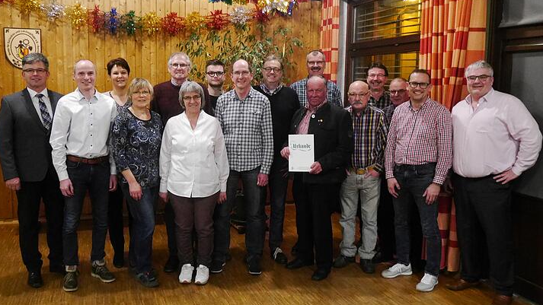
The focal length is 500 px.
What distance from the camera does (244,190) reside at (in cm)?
387

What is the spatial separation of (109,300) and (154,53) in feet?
9.99

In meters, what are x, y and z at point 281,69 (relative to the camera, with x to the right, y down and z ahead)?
(0.08, -0.66, 3.99)

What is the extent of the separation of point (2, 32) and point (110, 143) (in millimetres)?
2403

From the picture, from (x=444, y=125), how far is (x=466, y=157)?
26cm

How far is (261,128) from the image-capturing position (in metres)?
3.77

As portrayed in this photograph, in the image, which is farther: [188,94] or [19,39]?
[19,39]

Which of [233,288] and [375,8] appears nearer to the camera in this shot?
[233,288]

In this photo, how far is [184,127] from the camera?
344 centimetres

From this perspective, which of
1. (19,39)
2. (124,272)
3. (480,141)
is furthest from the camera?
(19,39)

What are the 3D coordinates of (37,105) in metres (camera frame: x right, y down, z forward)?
(-1.62, -0.33, 3.50)

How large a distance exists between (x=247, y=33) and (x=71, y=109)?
2.95m

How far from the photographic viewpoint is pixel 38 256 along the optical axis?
3.60 meters

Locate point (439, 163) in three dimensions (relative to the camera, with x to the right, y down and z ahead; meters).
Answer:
(1.15, 0.08, 3.45)

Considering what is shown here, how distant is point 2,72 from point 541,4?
4785 millimetres

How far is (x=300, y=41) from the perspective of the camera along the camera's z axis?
5956 millimetres

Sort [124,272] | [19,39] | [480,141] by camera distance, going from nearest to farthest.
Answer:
1. [480,141]
2. [124,272]
3. [19,39]

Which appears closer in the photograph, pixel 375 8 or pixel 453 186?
pixel 453 186

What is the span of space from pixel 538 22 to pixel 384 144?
51.4 inches

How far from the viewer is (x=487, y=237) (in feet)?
10.9

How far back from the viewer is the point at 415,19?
16.2ft

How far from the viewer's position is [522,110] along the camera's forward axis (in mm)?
3184

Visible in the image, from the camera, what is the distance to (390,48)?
17.3ft
